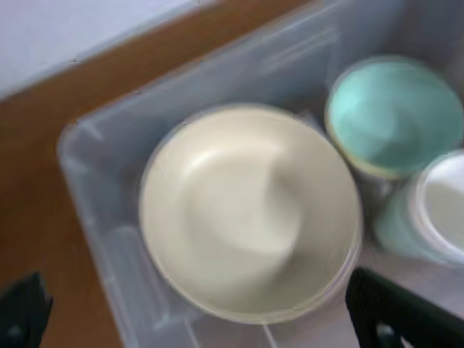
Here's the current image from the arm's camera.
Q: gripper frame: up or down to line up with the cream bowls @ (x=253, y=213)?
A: down
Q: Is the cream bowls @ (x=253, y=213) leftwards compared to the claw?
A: no
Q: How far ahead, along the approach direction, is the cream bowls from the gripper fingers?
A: about 21.6 cm
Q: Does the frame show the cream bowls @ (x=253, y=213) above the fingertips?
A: yes
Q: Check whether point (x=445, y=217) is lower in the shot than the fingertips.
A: no
